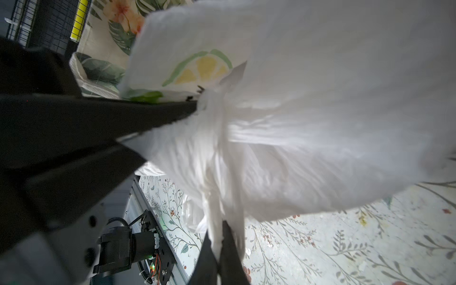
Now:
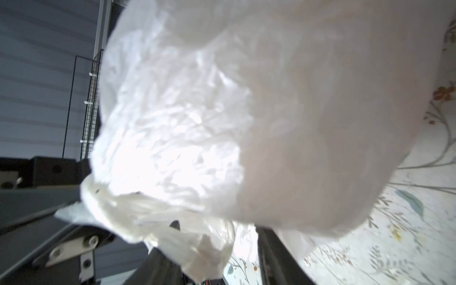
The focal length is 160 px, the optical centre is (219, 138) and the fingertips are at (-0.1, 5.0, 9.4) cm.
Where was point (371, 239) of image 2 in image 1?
[338, 224]
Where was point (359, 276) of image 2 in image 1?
[320, 257]
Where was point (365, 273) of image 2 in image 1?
[326, 254]
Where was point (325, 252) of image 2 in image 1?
[290, 234]
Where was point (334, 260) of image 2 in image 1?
[298, 242]
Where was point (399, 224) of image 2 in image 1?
[367, 211]
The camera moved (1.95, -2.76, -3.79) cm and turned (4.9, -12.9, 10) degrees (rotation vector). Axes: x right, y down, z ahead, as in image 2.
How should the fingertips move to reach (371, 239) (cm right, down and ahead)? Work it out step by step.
Same point in image 1: (338, 224)
Lens distortion: small
With the camera's turn undone = (338, 224) rotated by (-4.9, 12.9, -10) degrees = (437, 235)
Disparity in x = 437 - 371 = 66 px
Pixels from centre = 437 - 219 = 218 px
Depth = (focal length × move right - pixels from centre × move ahead) / disparity = (160 × 1.95 - 218 × (-3.79)) / 66 = (312 - (-826.22)) / 66 = 1138.22 / 66 = 17.2 cm
Right of the camera ≈ 16.4 cm
Down from the camera ≈ 10.2 cm
Offset = (right, down, depth) - fingertips = (16.4, 10.2, 17.2) - (-0.1, 5.0, 9.4) = (16.5, 5.2, 7.8) cm
Between the fingers? no
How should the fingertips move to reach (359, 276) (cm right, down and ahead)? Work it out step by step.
Same point in image 1: (320, 257)
Lens distortion: small
With the camera's turn undone = (320, 257) rotated by (-4.9, 12.9, -10) degrees = (421, 281)
Disparity in x = 421 - 359 = 62 px
Pixels from centre = 421 - 219 = 202 px
Depth = (focal length × move right - pixels from centre × move ahead) / disparity = (160 × 1.95 - 202 × (-3.79)) / 62 = (312 - (-765.58)) / 62 = 1077.58 / 62 = 17.4 cm
Right of the camera ≈ 15.3 cm
Down from the camera ≈ 14.1 cm
Offset = (right, down, depth) - fingertips = (15.3, 14.1, 17.4) - (-0.1, 5.0, 9.4) = (15.4, 9.1, 8.0) cm
Between the fingers? no
